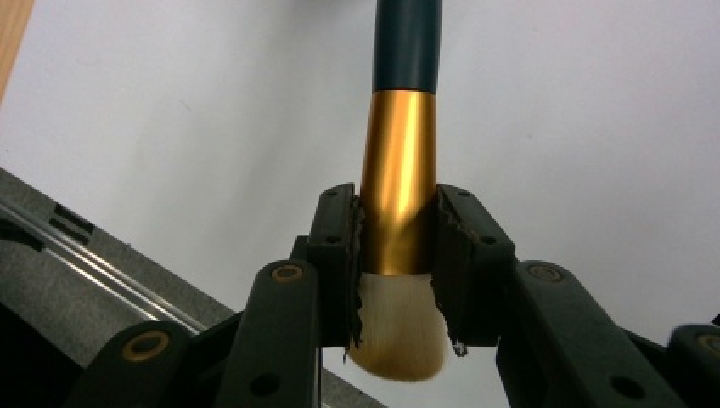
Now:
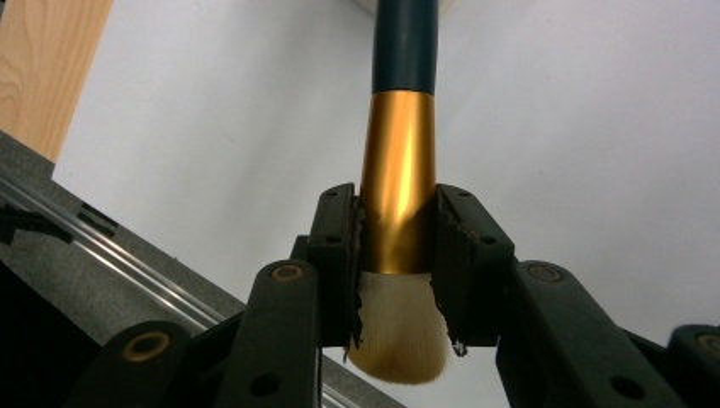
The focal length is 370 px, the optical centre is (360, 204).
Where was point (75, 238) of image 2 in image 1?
[47, 246]
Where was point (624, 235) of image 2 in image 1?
[623, 205]
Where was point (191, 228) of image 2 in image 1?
[145, 209]
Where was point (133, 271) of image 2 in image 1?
[111, 281]
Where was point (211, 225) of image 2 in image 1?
[168, 205]
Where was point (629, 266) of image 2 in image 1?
[629, 240]
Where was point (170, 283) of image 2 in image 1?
[148, 291]
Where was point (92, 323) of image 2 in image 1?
[65, 337]
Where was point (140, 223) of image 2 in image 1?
[88, 205]
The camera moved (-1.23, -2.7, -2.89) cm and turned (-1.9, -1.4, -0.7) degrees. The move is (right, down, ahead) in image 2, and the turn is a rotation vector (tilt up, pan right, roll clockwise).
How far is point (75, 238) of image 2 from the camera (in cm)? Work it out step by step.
Same point in image 1: (47, 246)
Lens distortion: small
With the camera's turn undone = (47, 246) rotated by (1.9, 1.4, 0.7) degrees = (63, 229)
Disparity in x = 63 − 75 = -12 px
Pixels from centre = 63 − 360 = -297 px
Depth = (focal length × move right − pixels from centre × move ahead) ÷ disparity = (370 × (-1.23) − (-297) × (-2.89)) ÷ (-12) = (-455.1 − 858.33) ÷ (-12) = -1313.43 ÷ (-12) = 109.5 cm
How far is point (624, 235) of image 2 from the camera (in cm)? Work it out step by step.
Same point in image 1: (623, 205)
Lens distortion: small
With the camera's turn undone = (623, 205) rotated by (1.9, 1.4, 0.7) degrees = (637, 196)
Disparity in y = 196 − 235 = -39 px
Pixels from centre = 196 − 204 = -8 px
Depth = (focal length × move down − pixels from centre × move ahead) ÷ disparity = (370 × (-2.7) − (-8) × (-2.89)) ÷ (-39) = (-999 − 23.12) ÷ (-39) = -1022.12 ÷ (-39) = 26.2 cm
